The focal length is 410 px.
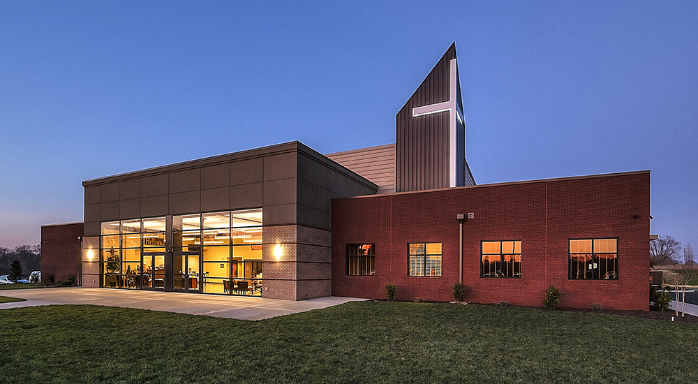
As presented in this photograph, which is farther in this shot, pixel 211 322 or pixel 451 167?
pixel 451 167

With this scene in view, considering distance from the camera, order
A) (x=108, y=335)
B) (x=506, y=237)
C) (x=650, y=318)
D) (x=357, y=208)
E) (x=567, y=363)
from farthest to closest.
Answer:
(x=357, y=208) → (x=506, y=237) → (x=650, y=318) → (x=108, y=335) → (x=567, y=363)

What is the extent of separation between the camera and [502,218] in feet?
52.5

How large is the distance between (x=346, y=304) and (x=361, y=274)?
346 centimetres

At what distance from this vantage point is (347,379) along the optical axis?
19.4 ft

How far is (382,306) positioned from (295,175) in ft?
21.1

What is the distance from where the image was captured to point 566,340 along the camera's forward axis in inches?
345

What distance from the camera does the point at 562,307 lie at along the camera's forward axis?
1465cm

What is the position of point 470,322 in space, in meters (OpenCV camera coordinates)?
(3.23, 3.47, 10.88)

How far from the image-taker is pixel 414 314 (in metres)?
12.4

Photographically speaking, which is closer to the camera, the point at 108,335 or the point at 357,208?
the point at 108,335

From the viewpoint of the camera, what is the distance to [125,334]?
905 centimetres

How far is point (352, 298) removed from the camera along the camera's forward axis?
18.1 meters

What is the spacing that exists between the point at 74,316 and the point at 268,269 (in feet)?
23.9

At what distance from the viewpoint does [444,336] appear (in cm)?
907

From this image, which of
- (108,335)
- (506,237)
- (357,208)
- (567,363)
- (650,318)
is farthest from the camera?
(357,208)

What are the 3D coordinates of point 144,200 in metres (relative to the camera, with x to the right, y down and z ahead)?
(-10.90, 0.47, 21.86)

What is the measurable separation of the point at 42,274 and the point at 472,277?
101ft

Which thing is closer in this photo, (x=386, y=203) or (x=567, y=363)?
(x=567, y=363)

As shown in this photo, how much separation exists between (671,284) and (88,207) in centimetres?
2889

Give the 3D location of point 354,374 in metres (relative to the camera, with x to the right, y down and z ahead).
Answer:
(0.09, 2.74, 6.16)

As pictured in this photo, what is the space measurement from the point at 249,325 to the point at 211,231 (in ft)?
33.4

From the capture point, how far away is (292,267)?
16.9m
